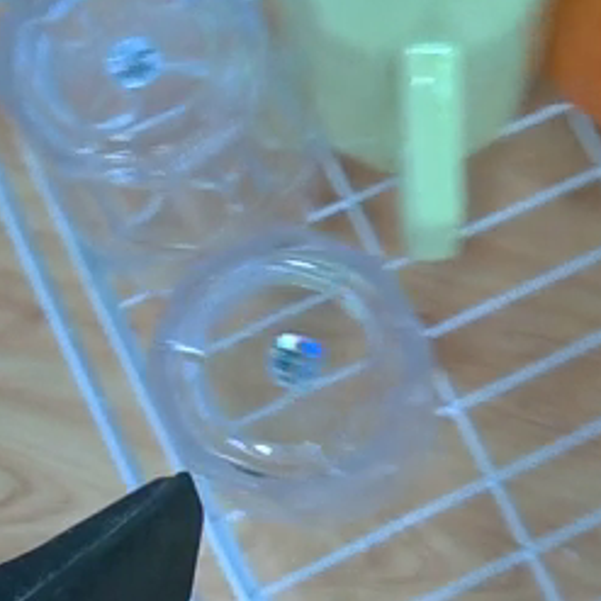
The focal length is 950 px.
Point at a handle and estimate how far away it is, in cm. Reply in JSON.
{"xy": [431, 191], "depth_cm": 25.8}
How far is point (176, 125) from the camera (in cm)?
23.1
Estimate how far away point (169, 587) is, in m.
0.14
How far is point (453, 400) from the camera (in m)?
0.36
